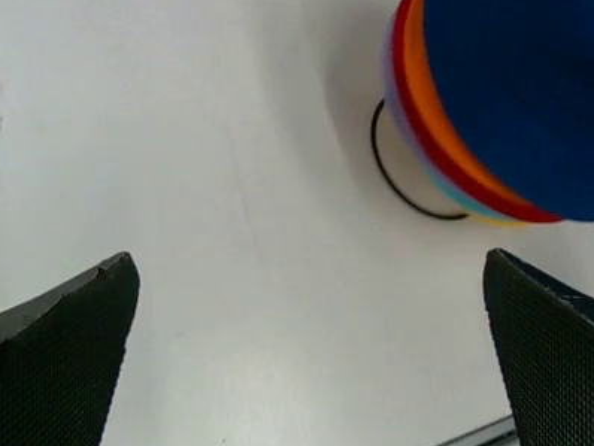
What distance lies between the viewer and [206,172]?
1.472 ft

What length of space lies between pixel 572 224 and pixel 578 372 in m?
0.570

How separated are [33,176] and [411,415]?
329 millimetres

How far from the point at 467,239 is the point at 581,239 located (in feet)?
0.517

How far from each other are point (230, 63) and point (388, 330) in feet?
0.842

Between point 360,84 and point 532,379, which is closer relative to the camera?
point 532,379

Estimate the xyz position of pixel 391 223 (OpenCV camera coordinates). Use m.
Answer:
(0.082, -0.001, 0.510)

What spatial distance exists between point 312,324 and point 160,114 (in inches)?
7.79

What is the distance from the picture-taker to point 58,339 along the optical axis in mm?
105

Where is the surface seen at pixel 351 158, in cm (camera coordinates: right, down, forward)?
(4.7, -5.8, 51.1)

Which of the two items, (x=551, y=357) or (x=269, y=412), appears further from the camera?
(x=269, y=412)

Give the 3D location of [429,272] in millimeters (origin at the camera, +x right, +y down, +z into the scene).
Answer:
(114, 42, 510)

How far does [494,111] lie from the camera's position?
1.270 feet

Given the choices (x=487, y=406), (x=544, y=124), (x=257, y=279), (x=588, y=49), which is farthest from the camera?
(x=487, y=406)

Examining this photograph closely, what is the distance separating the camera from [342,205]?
0.493 meters

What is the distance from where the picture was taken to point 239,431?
1.324ft

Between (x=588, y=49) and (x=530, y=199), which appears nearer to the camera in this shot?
(x=588, y=49)

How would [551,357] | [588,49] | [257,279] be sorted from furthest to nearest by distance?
[257,279] → [588,49] → [551,357]

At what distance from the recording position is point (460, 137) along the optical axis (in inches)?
16.02

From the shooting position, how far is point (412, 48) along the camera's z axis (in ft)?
1.388

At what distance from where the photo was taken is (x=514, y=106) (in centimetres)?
37.9

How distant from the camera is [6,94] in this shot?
403 millimetres

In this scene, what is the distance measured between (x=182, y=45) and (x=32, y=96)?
0.125 m
